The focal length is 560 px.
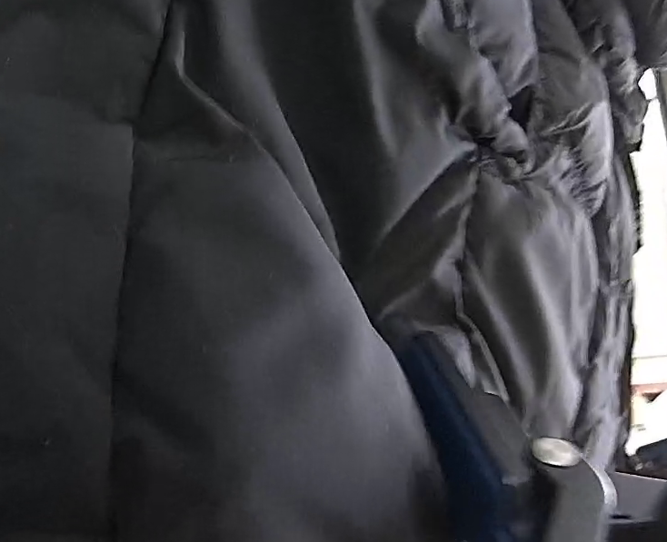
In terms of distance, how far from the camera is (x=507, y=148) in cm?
23.8

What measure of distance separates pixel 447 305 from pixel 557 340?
0.105 metres

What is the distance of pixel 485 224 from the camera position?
224 mm

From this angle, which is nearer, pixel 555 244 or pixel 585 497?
pixel 585 497

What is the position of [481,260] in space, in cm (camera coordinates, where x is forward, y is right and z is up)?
(22.3, 6.1, 0.3)

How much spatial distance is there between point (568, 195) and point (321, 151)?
19.9cm

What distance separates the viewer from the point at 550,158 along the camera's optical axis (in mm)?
273

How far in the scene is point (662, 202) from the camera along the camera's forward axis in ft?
6.599

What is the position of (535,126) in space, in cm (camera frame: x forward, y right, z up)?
(26.6, 10.6, 6.9)

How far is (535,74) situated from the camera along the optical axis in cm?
26.9

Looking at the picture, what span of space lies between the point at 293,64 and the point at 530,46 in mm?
161

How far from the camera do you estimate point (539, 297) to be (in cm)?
25.5

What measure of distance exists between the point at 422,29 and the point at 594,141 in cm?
19.1

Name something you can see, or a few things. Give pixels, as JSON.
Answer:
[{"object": "black quilted puffer jacket", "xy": [225, 203]}]

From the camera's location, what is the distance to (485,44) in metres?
0.217

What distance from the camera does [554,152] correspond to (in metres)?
0.277
